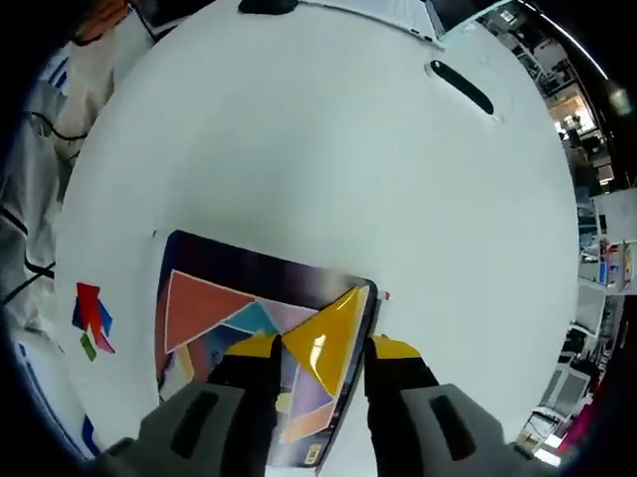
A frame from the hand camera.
The estimated depth of the glossy yellow triangle at pixel (326, 344) from the camera is 12.3 centimetres.
The estimated depth of the dark pattern sheet at pixel (249, 264) from the camera is 12.4 centimetres.
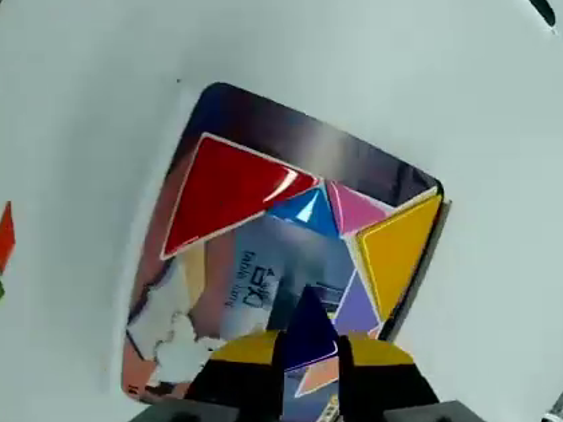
The estimated depth of the pink triangle at pixel (354, 205) from the camera is 14.1 centimetres.
The estimated depth of the pattern sheet at pixel (212, 121) from the camera is 12.7 centimetres.
